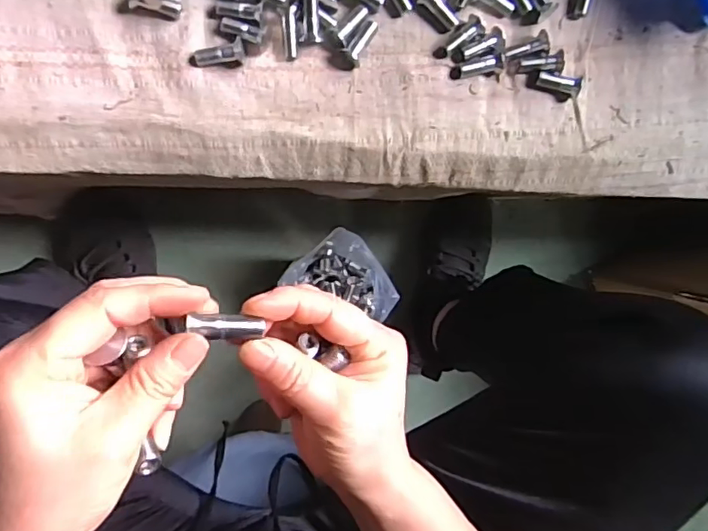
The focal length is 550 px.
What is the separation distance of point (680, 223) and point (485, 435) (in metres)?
0.406

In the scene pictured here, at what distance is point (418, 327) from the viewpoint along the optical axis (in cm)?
65.2

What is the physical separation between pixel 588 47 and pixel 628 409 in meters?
0.291

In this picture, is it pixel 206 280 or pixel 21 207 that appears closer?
pixel 21 207

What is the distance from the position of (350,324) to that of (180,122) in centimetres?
23.0

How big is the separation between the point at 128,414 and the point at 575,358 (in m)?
0.326

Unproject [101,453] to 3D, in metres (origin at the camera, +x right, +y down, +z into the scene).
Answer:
(-0.096, 0.072, 0.212)

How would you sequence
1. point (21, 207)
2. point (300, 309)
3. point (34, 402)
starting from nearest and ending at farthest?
point (34, 402) < point (300, 309) < point (21, 207)

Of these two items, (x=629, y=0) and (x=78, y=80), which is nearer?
(x=78, y=80)

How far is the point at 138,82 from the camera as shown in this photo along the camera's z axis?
1.336ft

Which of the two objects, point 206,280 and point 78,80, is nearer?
point 78,80

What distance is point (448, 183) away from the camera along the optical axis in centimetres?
46.3

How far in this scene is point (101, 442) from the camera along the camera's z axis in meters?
0.212

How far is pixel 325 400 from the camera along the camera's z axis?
25.0 cm

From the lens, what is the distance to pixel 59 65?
1.315 feet

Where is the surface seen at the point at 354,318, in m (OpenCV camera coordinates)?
(0.000, 0.025, 0.263)

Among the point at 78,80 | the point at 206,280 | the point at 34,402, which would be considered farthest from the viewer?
the point at 206,280

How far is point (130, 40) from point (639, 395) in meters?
0.433

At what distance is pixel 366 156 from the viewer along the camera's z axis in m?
0.432

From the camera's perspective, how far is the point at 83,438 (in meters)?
0.210

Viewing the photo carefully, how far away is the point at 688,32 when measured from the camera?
0.467 meters

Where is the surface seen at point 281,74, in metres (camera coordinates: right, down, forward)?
(-0.055, -0.145, 0.419)
